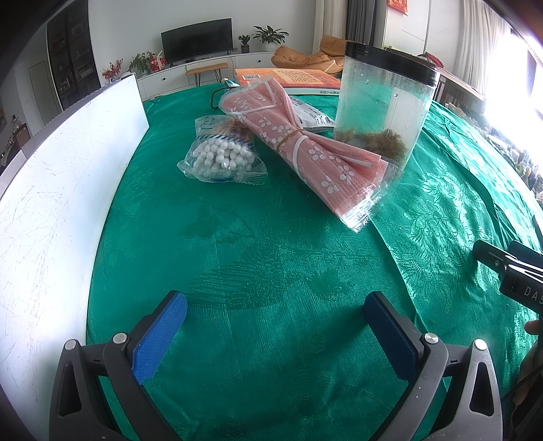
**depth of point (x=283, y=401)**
About 8.2 centimeters from the camera.

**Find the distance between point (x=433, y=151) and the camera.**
Maybe 22.6 centimeters.

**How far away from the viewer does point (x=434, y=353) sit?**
It's about 5.0 centimeters away.

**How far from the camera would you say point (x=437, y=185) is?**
Maybe 17.9 centimeters.

